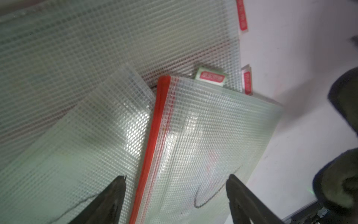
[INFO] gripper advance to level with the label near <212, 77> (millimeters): 57
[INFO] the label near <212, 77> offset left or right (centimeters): 3.3 right
